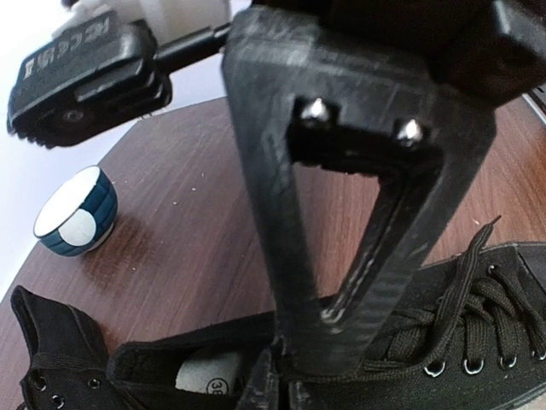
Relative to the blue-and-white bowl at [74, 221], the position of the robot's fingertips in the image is lower.
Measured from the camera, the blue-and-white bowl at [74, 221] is 24 cm away.
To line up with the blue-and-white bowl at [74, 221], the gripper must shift left.
